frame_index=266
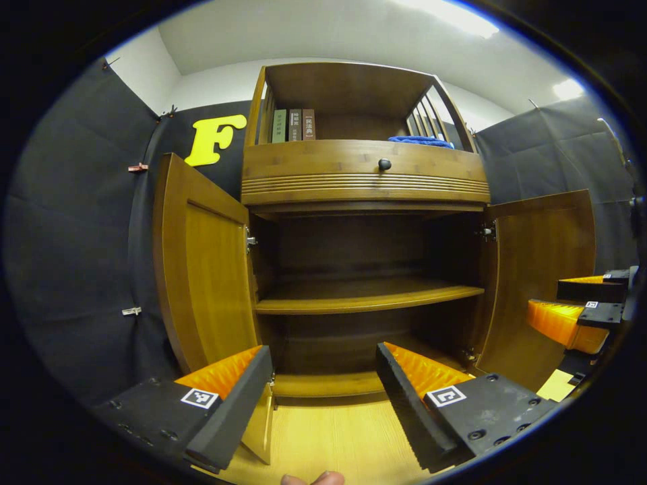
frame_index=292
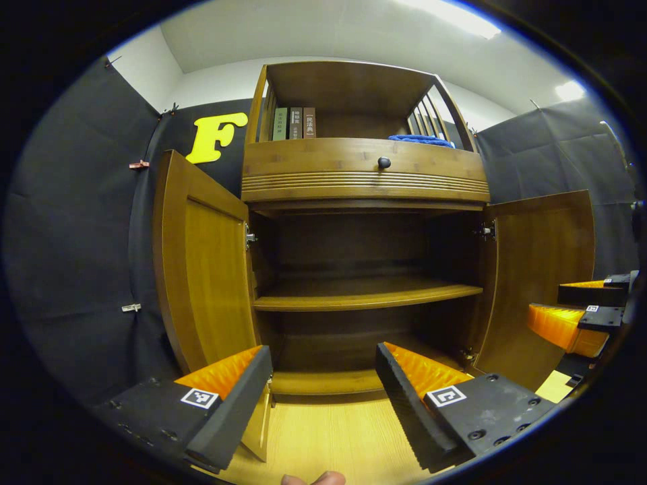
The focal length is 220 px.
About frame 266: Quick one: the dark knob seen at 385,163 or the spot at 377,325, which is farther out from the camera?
Out of the spot at 377,325 and the dark knob seen at 385,163, the one further from the camera is the spot at 377,325.
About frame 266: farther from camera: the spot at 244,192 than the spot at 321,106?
no
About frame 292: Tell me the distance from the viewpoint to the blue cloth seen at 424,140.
The range from the camera to the blue cloth seen at 424,140 is 0.485 meters.
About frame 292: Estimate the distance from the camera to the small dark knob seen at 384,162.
The small dark knob seen at 384,162 is at a depth of 0.386 meters.
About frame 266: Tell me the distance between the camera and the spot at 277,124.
By my estimate, the spot at 277,124 is 0.631 meters from the camera.
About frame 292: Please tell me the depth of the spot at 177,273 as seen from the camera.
The distance between the lens and the spot at 177,273 is 0.141 meters.
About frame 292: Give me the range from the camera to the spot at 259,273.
In camera coordinates, the spot at 259,273 has a depth of 0.486 meters.
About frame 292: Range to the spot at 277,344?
The camera's distance to the spot at 277,344 comes out to 0.612 meters.
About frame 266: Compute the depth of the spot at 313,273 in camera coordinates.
The z-distance from the camera to the spot at 313,273 is 0.765 meters.
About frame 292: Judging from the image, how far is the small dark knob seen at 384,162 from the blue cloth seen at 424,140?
The distance of the small dark knob seen at 384,162 from the blue cloth seen at 424,140 is about 0.233 meters.
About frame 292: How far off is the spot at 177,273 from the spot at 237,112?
From the spot at 237,112 to the spot at 177,273 it is 1.109 meters.
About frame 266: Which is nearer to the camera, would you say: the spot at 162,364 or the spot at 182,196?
Weighing the spot at 162,364 against the spot at 182,196 for camera distance, the nearer is the spot at 182,196.
